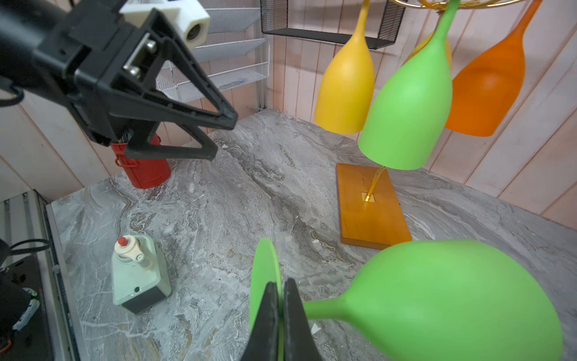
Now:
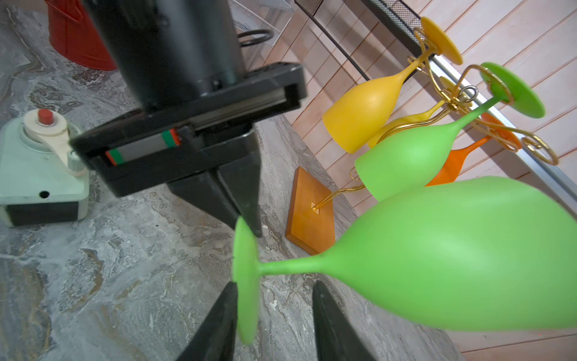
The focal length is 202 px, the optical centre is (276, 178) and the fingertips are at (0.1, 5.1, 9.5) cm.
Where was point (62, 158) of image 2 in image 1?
[137, 262]
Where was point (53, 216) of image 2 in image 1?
[151, 300]
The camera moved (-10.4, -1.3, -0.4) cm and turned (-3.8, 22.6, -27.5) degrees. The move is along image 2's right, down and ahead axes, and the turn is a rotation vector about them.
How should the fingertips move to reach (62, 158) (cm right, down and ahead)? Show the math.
In image 1: (137, 262)
Lens distortion: small
With the camera's turn undone = (137, 262) rotated by (3.8, -22.6, 27.5) degrees = (-70, 151)
Disparity in x = -70 - 62 = -132 px
Pixels from centre = -70 - 276 = -346 px
Depth = (focal length · move right - pixels from centre · move ahead) / disparity = (202 · (-10.4) - (-346) · (-0.4)) / (-132) = (-2100.8 - 138.4) / (-132) = -2239.2 / (-132) = 17.0 cm
Right of the camera ≈ -18.1 cm
Down from the camera ≈ -1.5 cm
From the fingertips = (right, down, depth) - fingertips = (-18.1, -1.5, 17.0) - (0.1, 5.1, 9.5) = (-18.2, -6.6, 7.5) cm
If I closed now, would that point be between the fingertips? no
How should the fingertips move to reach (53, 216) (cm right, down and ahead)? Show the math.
In image 1: (151, 300)
Lens distortion: small
With the camera's turn undone = (151, 300) rotated by (3.8, -22.6, 27.5) degrees = (-68, 212)
Disparity in x = -68 - 53 = -121 px
Pixels from centre = -68 - 276 = -344 px
Depth = (focal length · move right - pixels from centre · move ahead) / disparity = (202 · (-10.4) - (-344) · (-0.4)) / (-121) = (-2100.8 - 137.6) / (-121) = -2238.4 / (-121) = 18.5 cm
Right of the camera ≈ -20.6 cm
Down from the camera ≈ 3.3 cm
From the fingertips = (right, down, depth) - fingertips = (-20.6, 3.3, 18.5) - (0.1, 5.1, 9.5) = (-20.7, -1.8, 9.0) cm
If I closed now, would that point be between the fingertips? no
